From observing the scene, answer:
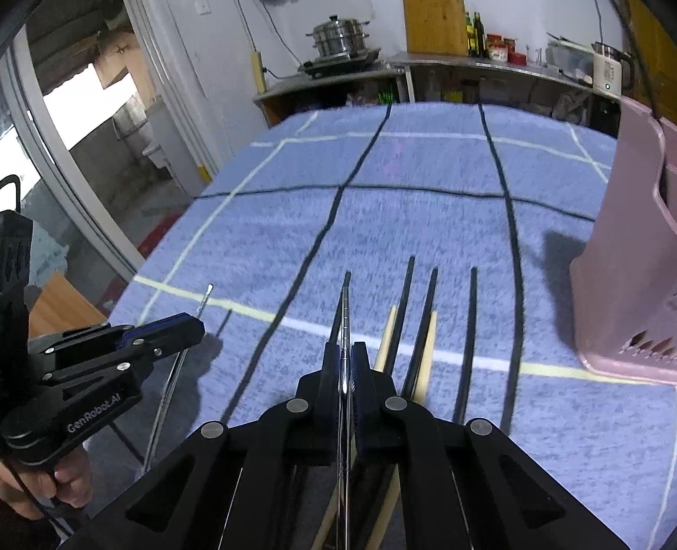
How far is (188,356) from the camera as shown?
0.622 ft

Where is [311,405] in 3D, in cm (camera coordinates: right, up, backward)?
(-0.8, -3.9, -7.6)

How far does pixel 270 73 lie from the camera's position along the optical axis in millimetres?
1114

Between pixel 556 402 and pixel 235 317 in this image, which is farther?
pixel 235 317

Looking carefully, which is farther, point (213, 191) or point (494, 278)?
point (213, 191)

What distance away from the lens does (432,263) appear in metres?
0.191

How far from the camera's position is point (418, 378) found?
14.1cm

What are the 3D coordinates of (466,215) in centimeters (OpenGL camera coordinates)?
(10.9, 5.2, -21.2)

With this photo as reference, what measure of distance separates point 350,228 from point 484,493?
0.214 metres

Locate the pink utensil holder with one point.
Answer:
(641,260)

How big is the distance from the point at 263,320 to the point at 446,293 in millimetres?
131

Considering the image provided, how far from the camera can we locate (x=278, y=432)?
6.5cm

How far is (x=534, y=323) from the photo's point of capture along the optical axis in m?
0.139

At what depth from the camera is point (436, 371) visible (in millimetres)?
142

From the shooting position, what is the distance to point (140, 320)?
0.231 meters

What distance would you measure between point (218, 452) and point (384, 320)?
0.437 ft

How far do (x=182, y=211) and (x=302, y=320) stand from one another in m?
2.148

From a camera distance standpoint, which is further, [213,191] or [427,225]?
[213,191]
